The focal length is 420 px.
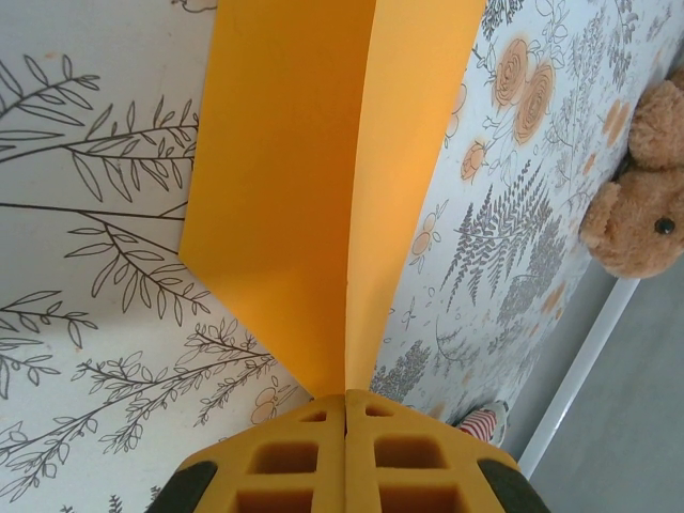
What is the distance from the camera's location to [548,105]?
0.227 metres

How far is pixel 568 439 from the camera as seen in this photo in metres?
0.702

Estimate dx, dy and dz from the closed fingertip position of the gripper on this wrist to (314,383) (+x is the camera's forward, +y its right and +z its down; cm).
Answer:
(0.1, -0.7, -0.6)

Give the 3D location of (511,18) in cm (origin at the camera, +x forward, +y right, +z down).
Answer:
(16.1, 6.7, -9.2)

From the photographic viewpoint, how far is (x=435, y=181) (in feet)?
0.563

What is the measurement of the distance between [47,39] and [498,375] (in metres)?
0.471

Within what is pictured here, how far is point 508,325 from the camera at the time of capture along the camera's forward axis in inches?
15.09

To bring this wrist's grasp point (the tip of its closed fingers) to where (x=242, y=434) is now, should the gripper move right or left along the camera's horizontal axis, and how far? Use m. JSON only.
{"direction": "left", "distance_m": 0.018}

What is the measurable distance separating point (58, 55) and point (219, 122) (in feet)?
0.093

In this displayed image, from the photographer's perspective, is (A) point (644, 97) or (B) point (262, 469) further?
(A) point (644, 97)

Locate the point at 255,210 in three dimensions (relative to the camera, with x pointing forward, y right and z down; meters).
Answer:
(0.087, -0.017, -0.010)

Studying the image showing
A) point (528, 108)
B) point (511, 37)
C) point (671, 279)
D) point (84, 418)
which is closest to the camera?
point (84, 418)

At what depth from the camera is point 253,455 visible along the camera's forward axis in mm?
67

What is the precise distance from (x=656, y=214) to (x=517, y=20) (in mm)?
345

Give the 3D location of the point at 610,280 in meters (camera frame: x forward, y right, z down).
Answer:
(0.666, 0.437, 0.038)

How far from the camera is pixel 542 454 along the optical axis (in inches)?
28.50

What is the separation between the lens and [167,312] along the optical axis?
10.3 centimetres

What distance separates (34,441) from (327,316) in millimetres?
71

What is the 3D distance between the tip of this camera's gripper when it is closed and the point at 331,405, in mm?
12

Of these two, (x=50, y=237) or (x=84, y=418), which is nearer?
(x=50, y=237)

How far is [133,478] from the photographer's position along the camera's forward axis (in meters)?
0.118

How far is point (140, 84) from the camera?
0.077m

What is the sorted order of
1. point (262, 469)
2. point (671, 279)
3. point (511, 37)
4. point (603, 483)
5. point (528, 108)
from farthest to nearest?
point (603, 483) → point (671, 279) → point (528, 108) → point (511, 37) → point (262, 469)

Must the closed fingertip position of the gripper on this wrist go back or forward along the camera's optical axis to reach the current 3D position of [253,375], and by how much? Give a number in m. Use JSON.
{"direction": "forward", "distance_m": 0.046}

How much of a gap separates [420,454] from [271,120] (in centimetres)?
6.6
